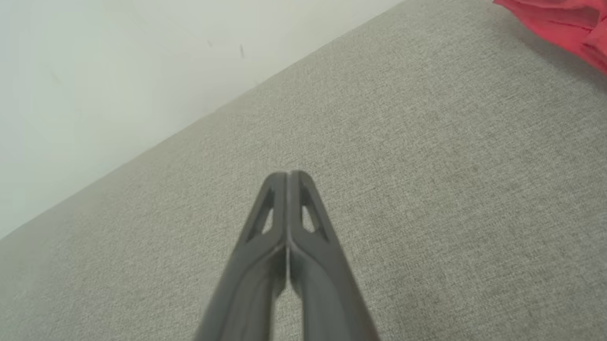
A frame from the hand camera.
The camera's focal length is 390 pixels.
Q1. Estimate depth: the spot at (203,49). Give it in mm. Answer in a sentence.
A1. The z-distance from the camera to the spot at (203,49) is 573 mm.

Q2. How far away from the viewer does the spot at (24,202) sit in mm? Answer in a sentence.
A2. Judging by eye, the spot at (24,202) is 732 mm from the camera.

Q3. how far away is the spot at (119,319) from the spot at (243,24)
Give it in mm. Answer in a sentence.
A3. The spot at (243,24) and the spot at (119,319) sit about 429 mm from each other.

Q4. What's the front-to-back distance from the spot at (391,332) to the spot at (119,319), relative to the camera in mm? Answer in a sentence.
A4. In this image, the spot at (119,319) is behind the spot at (391,332) by roughly 96 mm.

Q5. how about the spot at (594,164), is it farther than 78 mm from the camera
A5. Yes

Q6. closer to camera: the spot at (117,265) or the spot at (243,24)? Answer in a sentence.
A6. Between the spot at (243,24) and the spot at (117,265), the nearer to the camera turns out to be the spot at (117,265).

